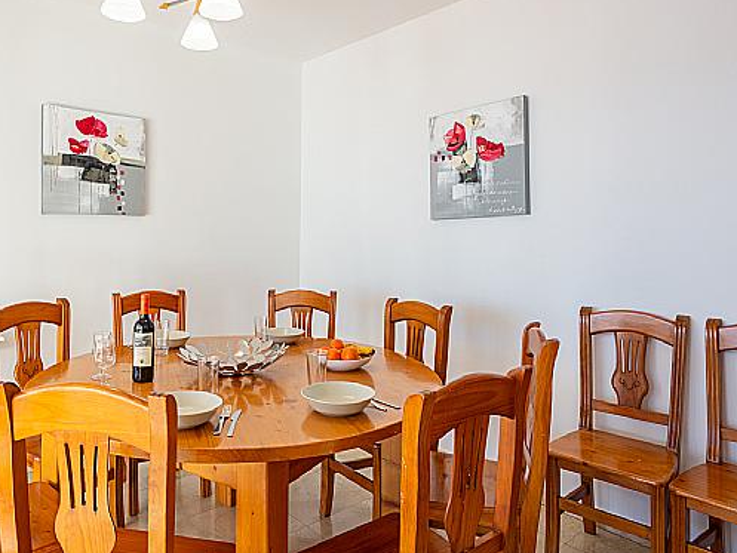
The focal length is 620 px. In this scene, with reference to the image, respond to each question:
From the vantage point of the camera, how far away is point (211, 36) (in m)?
2.25

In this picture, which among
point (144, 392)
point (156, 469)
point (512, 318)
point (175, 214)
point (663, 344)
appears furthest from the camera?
point (175, 214)

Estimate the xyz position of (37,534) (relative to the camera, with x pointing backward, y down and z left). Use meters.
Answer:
(-1.64, 0.69, 0.89)

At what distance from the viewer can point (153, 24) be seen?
3627 millimetres

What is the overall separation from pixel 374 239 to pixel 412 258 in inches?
14.1

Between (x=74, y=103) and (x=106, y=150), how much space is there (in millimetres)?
294

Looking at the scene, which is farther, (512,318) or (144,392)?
(512,318)

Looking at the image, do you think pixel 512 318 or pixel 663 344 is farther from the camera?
pixel 512 318

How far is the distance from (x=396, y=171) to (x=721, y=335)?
1.96 metres

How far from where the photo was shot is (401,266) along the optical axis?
3.72m

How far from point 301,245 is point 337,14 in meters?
1.62

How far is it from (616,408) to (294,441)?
1.71m

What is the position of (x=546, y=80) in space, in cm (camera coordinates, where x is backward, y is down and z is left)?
(-299, -93, -84)

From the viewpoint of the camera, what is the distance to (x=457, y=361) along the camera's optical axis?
3.44 meters

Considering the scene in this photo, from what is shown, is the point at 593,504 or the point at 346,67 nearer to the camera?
the point at 593,504

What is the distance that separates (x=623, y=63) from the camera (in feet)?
8.91

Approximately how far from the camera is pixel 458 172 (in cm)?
333

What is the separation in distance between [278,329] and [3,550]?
1.76 meters

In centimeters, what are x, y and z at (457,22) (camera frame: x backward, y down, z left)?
(-338, -137, -48)

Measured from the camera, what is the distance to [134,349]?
6.34 feet

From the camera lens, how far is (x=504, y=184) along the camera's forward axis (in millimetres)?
3128

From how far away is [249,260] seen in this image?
4.17 meters

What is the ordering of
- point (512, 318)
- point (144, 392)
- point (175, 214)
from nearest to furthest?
point (144, 392) < point (512, 318) < point (175, 214)
